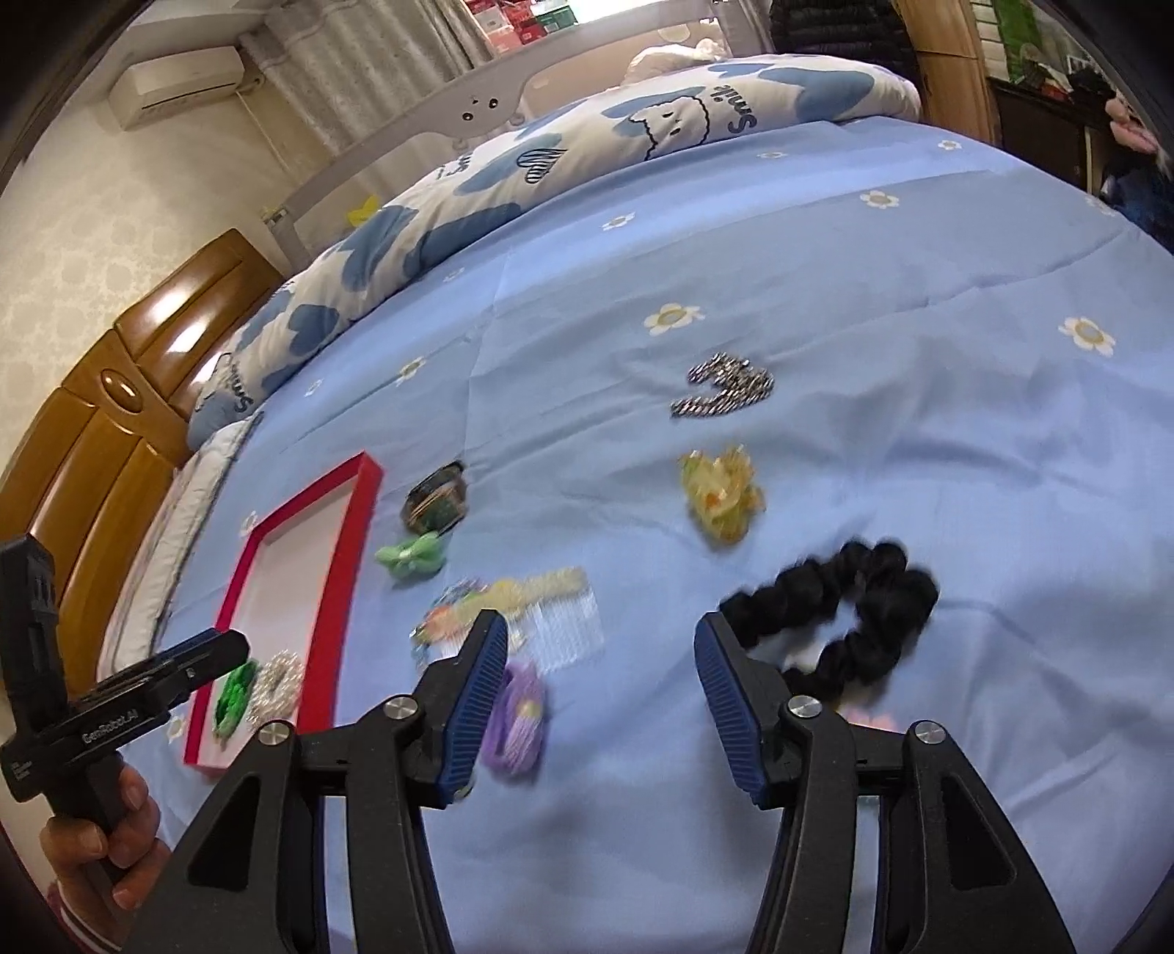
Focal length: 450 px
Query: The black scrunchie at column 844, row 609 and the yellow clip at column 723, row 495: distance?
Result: 71 mm
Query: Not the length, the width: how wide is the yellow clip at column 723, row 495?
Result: 33 mm
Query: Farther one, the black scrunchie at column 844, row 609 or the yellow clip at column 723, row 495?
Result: the yellow clip
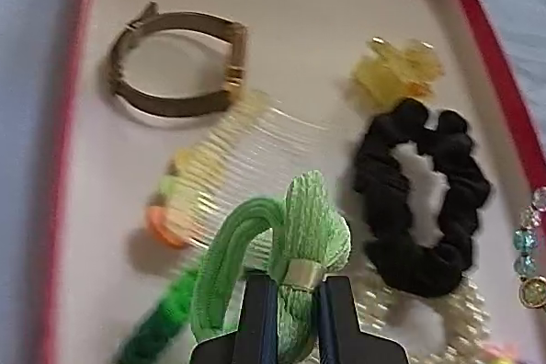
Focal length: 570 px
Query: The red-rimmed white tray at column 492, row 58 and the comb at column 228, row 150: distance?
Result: 157 mm
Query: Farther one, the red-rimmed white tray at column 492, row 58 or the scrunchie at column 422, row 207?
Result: the red-rimmed white tray
